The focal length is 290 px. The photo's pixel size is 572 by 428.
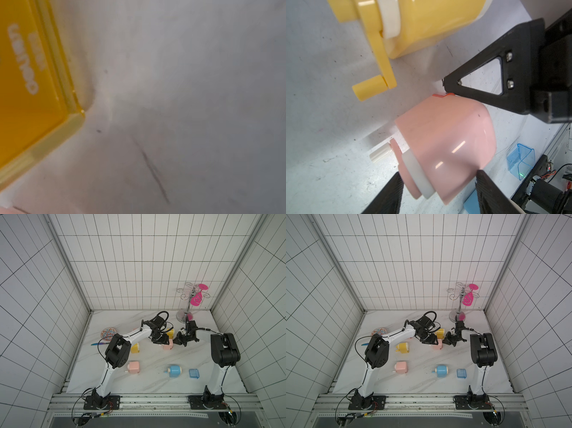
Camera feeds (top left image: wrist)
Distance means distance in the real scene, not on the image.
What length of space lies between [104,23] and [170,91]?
0.020m

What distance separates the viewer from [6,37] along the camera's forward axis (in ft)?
0.187

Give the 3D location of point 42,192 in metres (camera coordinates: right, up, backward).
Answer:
(-0.043, -0.035, -0.118)

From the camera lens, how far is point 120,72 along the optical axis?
7.0cm

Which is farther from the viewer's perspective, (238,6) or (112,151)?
(112,151)

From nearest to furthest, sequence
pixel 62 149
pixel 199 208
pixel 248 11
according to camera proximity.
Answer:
pixel 248 11 < pixel 199 208 < pixel 62 149

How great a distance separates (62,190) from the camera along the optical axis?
4.23 inches

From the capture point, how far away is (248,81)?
5.7 cm

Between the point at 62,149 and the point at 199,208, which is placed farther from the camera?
the point at 62,149

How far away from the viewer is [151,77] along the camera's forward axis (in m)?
0.067

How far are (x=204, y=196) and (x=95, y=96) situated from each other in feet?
0.112

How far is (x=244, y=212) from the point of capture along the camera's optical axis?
7.0cm

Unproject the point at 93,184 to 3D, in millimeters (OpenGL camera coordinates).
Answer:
(-17, -24, -95)

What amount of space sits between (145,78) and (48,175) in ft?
0.210

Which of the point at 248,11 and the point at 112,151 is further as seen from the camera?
the point at 112,151

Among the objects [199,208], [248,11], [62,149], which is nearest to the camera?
[248,11]

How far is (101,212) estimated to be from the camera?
0.324 ft

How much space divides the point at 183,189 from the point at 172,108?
0.067 feet

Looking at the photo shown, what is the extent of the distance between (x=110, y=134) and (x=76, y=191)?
0.034 metres

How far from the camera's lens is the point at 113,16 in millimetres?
64

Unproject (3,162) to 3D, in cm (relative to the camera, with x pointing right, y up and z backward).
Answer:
(-3.0, -1.1, -5.7)

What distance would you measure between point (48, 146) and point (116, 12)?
0.034 meters

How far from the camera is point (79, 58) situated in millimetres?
74
